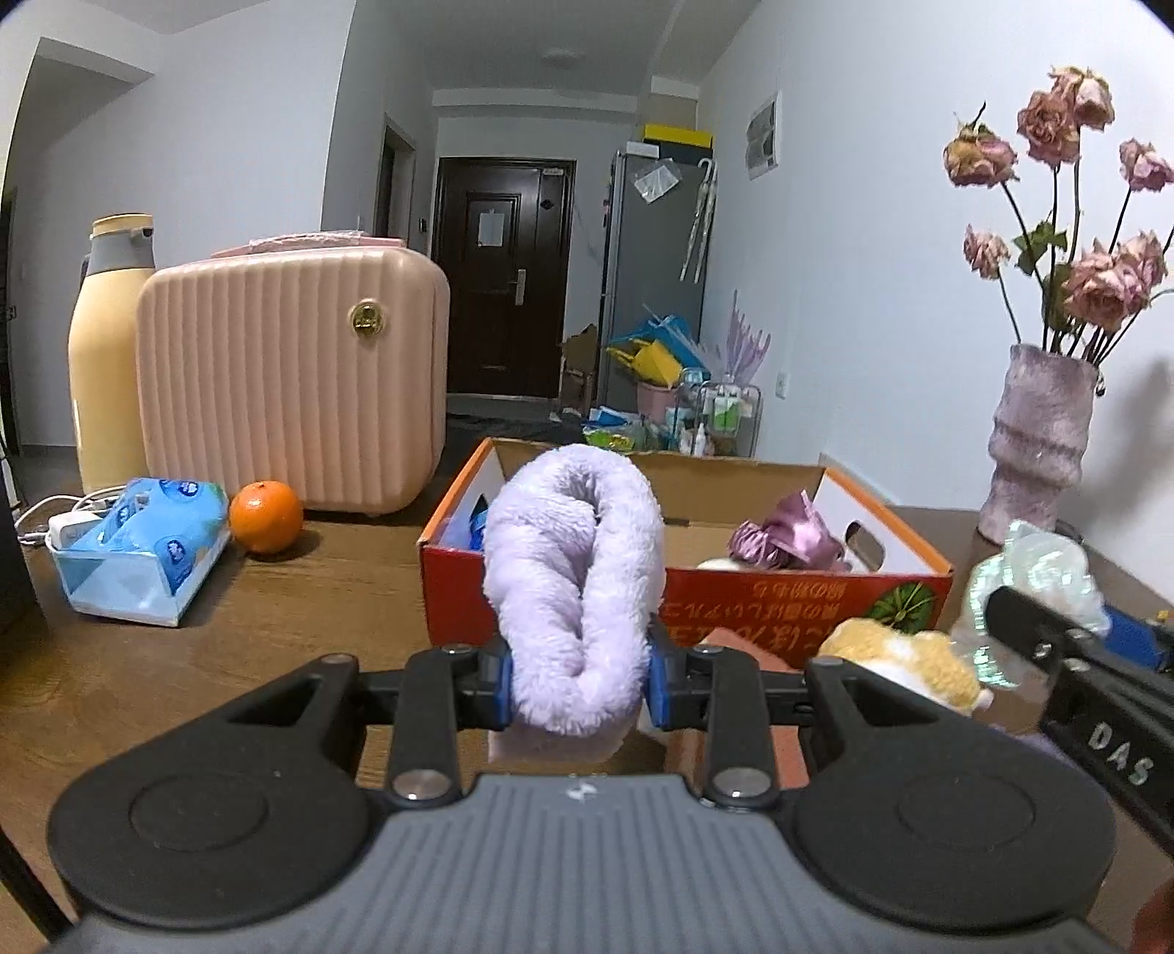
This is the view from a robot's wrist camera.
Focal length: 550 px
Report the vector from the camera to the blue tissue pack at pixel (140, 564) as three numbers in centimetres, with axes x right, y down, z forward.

(-27.9, 4.7, 25.9)

